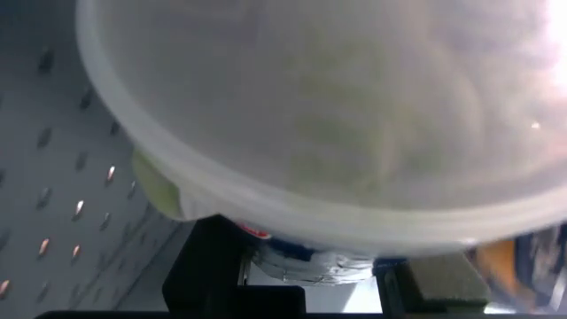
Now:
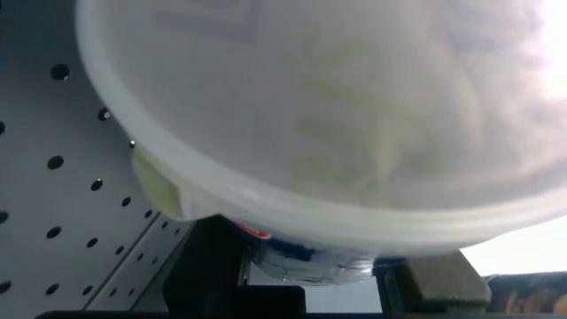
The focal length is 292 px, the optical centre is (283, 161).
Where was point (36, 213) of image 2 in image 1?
[99, 161]
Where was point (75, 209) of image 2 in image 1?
[121, 163]
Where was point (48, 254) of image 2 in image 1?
[103, 194]
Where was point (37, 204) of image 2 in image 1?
[100, 154]
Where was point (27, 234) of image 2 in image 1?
[93, 176]
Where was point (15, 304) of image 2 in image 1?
[82, 227]
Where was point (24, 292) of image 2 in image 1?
[87, 220]
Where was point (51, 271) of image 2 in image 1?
[104, 208]
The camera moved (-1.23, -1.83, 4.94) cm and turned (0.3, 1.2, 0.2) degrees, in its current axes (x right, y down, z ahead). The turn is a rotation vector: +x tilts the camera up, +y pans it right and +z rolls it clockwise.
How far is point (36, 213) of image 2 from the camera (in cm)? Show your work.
In image 1: (99, 161)
Lens distortion: small
Corrected for the turn = (99, 161) rotated by (-0.3, -1.2, -0.2) degrees = (90, 163)
Disparity in x = 90 - 36 = 54 px
Pixels from centre = 90 - 283 = -193 px
Depth = (focal length * move right - pixels from centre * move ahead) / disparity = (292 * (-1.23) - (-193) * 4.94) / 54 = (-359.16 - (-953.42)) / 54 = 594.26 / 54 = 11.0 cm
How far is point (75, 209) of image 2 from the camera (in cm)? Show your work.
In image 1: (121, 163)
Lens distortion: small
Corrected for the turn = (121, 163) rotated by (-0.3, -1.2, -0.2) degrees = (113, 165)
Disparity in y = 165 - 209 = -44 px
Pixels from centre = 165 - 161 = 4 px
Depth = (focal length * move down - pixels from centre * move ahead) / disparity = (292 * (-1.83) - 4 * 4.94) / (-44) = (-534.36 - 19.76) / (-44) = -554.12 / (-44) = 12.6 cm
